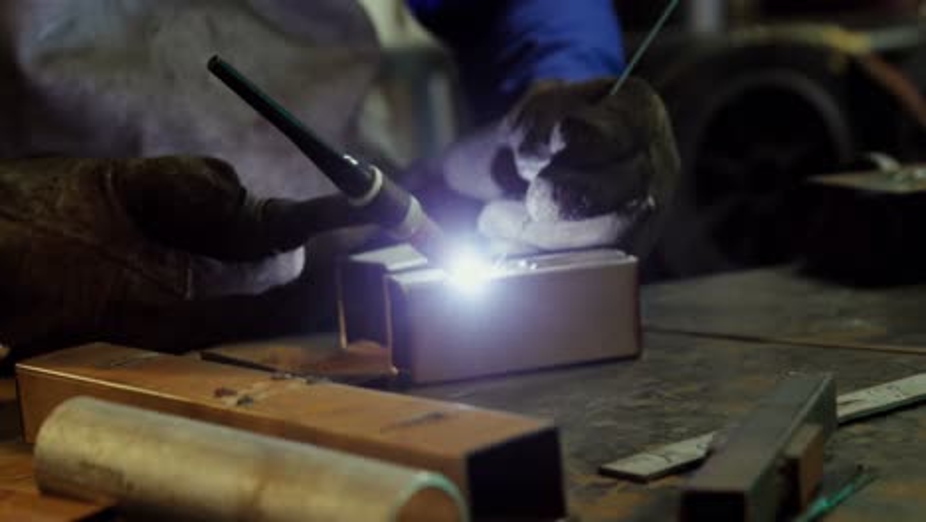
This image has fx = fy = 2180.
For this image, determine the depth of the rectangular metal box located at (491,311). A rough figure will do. 4 ft.
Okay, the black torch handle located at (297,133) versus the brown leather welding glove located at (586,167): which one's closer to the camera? The black torch handle.
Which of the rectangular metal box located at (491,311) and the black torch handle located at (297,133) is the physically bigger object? The rectangular metal box.
